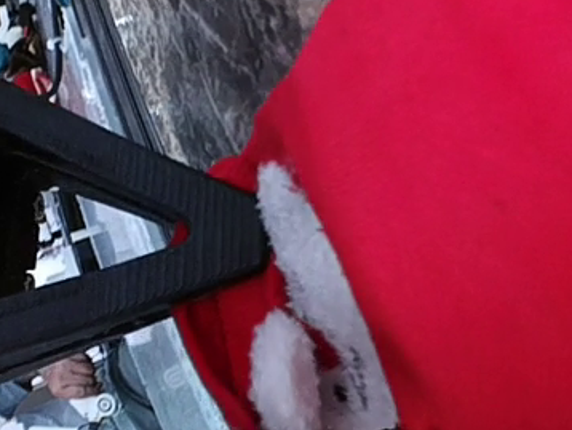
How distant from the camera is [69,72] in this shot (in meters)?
0.374

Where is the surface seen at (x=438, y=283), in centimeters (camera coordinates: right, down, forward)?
(1.8, 0.8, 6.4)

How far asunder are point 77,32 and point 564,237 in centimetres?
32.2

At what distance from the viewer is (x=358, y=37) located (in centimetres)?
6.7

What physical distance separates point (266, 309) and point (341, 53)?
5.1cm

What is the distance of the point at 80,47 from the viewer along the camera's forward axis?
0.296m

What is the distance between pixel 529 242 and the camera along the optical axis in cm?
5.1

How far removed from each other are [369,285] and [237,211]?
37 millimetres

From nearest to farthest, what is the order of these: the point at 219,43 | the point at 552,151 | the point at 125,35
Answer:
1. the point at 552,151
2. the point at 219,43
3. the point at 125,35

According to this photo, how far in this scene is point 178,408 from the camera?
36.6cm

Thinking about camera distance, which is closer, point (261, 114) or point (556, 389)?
point (556, 389)

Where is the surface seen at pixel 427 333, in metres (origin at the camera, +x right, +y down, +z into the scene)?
(0.018, 0.015, 0.068)

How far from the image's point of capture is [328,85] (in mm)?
75

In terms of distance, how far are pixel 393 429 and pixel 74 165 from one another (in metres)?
0.076

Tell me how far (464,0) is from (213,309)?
7.7 cm

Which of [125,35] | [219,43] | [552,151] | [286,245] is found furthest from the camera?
[125,35]

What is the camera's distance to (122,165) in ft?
0.337

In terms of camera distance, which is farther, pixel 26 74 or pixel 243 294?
pixel 26 74

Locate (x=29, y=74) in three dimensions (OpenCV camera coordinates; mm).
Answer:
(-289, -162, 562)

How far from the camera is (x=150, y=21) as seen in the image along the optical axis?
16.2 centimetres

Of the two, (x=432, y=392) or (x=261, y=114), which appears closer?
(x=432, y=392)

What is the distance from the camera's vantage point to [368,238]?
2.94 inches
